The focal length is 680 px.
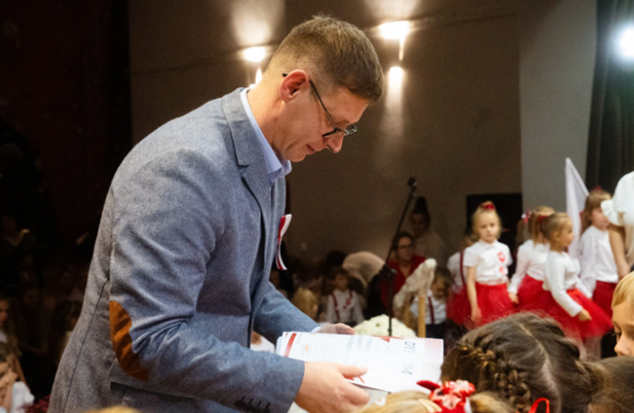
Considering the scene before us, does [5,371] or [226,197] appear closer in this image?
[226,197]

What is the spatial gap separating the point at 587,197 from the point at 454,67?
1.33 meters

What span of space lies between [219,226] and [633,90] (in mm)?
3927

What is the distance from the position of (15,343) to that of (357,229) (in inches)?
92.8

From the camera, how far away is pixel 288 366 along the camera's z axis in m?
1.09

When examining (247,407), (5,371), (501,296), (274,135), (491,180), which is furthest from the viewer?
(491,180)

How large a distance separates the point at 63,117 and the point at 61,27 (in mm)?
630

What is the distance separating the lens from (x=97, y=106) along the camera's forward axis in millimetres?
5066

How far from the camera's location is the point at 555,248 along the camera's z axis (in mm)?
3781

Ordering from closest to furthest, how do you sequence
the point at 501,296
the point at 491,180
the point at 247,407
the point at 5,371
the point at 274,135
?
the point at 247,407, the point at 274,135, the point at 5,371, the point at 501,296, the point at 491,180

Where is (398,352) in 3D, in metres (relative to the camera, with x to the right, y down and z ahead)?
(0.14, 0.26, 1.21)

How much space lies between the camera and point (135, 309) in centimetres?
103

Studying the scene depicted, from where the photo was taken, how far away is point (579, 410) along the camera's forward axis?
1126mm

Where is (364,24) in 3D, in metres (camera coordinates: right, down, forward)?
(0.34, -1.32, 4.92)

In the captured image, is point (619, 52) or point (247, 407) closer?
point (247, 407)

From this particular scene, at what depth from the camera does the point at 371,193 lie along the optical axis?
4.96 meters

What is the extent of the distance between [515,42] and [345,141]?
139 cm

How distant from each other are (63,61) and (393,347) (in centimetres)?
430

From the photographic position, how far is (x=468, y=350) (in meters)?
1.15

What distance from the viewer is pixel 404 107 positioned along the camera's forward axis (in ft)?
16.0

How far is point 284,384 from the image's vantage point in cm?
108

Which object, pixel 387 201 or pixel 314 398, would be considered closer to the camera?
pixel 314 398

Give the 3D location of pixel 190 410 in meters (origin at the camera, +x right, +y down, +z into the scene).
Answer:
(-0.22, 0.35, 1.17)
